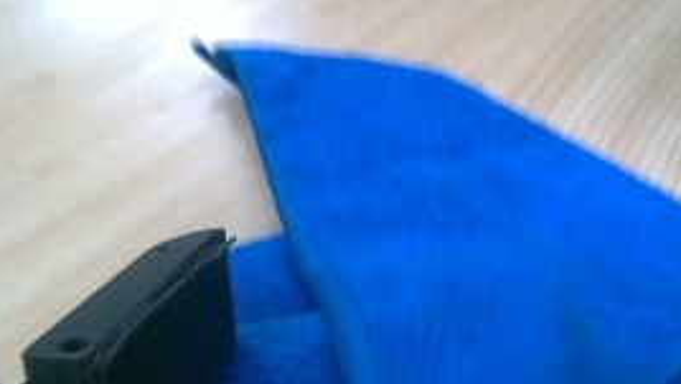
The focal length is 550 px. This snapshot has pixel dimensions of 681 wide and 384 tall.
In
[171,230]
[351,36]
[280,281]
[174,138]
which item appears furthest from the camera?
[351,36]

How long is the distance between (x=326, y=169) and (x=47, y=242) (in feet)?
0.314

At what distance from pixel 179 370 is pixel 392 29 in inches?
8.52

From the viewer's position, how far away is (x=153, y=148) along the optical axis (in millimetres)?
221

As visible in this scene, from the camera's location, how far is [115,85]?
9.70 inches

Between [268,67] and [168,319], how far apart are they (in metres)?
0.163

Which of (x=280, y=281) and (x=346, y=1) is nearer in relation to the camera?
(x=280, y=281)

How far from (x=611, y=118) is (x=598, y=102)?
1.0 centimetres

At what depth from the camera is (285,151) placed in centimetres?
19.8

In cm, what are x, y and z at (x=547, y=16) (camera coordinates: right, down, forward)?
(10.4, -8.8, 26.9)

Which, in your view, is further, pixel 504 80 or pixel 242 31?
pixel 242 31

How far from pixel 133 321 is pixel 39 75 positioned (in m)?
0.217

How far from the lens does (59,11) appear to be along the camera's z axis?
0.283m

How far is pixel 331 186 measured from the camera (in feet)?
0.600

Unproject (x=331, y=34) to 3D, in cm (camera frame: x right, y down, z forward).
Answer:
(-0.3, -7.3, 26.4)

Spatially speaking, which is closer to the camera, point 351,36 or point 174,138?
point 174,138

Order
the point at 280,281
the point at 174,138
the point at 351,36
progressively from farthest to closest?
1. the point at 351,36
2. the point at 174,138
3. the point at 280,281

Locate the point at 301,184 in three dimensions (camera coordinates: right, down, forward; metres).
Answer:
(-0.012, -0.002, 0.186)

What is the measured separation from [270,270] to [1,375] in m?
0.080

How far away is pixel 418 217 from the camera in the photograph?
0.554 feet

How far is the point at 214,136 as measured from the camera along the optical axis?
0.225 metres

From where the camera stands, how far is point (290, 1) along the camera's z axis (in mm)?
283

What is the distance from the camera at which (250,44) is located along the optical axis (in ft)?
0.779
